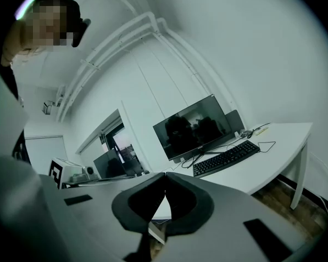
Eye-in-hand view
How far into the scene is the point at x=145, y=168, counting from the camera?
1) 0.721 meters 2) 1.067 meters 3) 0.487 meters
2) 1.067 meters
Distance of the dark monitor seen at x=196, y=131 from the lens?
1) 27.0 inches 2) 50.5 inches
1) 27.0 inches
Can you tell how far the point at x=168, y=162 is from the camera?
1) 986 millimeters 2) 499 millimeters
1) 986 millimeters
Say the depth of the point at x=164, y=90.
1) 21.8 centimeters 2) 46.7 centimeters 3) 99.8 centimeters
3) 99.8 centimeters
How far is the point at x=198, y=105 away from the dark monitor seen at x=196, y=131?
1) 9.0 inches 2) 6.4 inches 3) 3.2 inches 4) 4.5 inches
1) 9.0 inches
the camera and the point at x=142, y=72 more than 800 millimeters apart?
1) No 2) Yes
2) Yes
